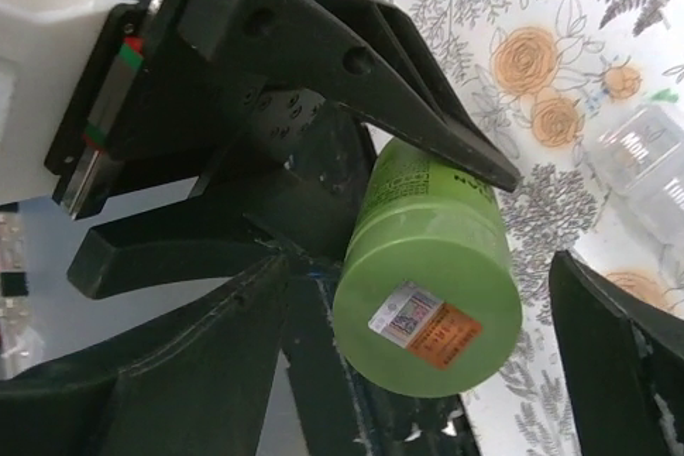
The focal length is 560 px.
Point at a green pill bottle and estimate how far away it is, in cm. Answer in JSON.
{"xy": [426, 300], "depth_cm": 13.9}
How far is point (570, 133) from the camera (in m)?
0.30
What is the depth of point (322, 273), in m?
0.19
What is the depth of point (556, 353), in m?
0.29
